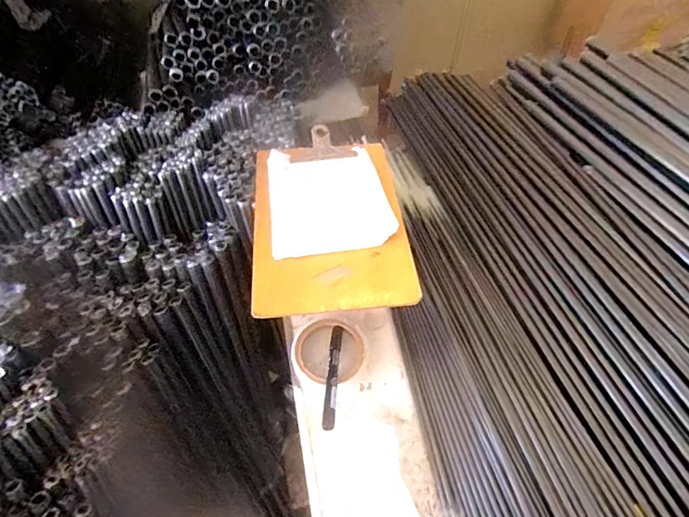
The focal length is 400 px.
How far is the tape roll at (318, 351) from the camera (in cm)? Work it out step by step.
Edges: (292, 351), (364, 351)
True span parallel to the image plane ≈ 9.4 cm
Span in pixels = 364 - 292 = 72 px
Depth = focal length * true span / span in pixels = 400 * 9.4 / 72 = 52.2 cm
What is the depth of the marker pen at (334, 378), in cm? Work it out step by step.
Edges: (338, 325), (327, 431)
True span parallel to the image plane ≈ 13.2 cm
Span in pixels = sqrt((338 - 327)^2 + (431 - 325)^2) = 107 px
Depth = focal length * true span / span in pixels = 400 * 13.2 / 107 = 49.3 cm
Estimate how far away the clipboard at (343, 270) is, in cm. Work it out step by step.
Edges: (361, 145), (361, 308)
True span parallel to the image plane ≈ 21.6 cm
Span in pixels = 308 - 145 = 163 px
Depth = focal length * true span / span in pixels = 400 * 21.6 / 163 = 53.0 cm
